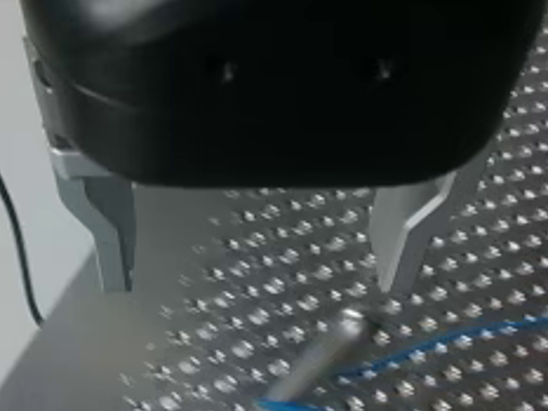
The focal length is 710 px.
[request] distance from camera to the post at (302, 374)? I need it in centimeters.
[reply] It's roughly 23.1 centimeters from the lens.
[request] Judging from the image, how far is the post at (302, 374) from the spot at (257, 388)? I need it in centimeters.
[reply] Estimated: 11.8 centimeters.
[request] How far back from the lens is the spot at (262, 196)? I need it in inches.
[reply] 15.7 inches from the camera.
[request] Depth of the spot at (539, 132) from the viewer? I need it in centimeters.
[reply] It's roughly 47.0 centimeters from the lens.
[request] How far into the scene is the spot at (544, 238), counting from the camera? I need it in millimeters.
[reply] Maybe 430 millimeters.
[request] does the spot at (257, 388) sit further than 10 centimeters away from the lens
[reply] yes
